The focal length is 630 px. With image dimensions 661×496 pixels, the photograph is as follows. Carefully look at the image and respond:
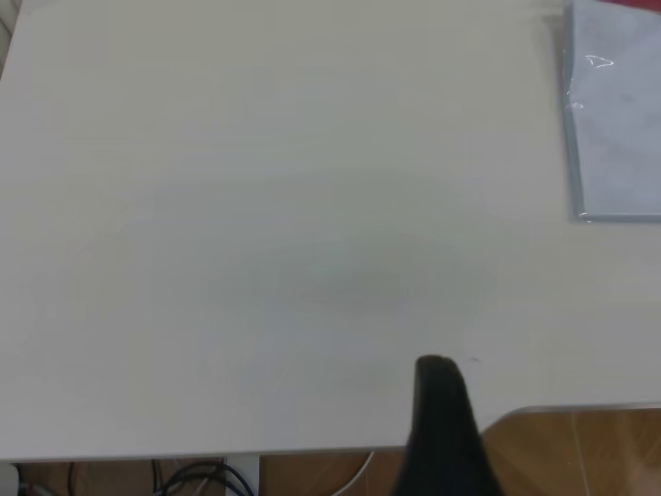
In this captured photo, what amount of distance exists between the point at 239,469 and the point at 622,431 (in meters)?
0.77

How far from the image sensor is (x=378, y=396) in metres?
0.46

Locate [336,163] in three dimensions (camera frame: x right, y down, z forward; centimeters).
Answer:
(-0.1, -8.0, 55.1)

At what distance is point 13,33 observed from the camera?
0.63 m

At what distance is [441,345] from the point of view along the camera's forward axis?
1.573ft

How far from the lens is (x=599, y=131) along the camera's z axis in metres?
0.55

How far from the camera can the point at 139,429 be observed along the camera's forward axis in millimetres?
456

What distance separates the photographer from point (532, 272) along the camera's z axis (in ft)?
1.65

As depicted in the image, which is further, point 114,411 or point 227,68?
point 227,68

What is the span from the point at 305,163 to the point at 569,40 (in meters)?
0.27

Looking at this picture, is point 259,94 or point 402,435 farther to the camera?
point 259,94

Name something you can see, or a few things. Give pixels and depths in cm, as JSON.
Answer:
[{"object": "bag", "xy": [621, 114], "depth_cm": 55.8}]

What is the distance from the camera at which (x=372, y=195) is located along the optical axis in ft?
1.76

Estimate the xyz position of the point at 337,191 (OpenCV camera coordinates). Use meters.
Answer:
(0.000, -0.055, 0.538)

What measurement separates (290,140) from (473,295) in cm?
21.0

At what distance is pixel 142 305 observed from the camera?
19.56 inches

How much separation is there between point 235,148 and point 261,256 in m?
0.11

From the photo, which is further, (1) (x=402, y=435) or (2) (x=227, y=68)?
(2) (x=227, y=68)
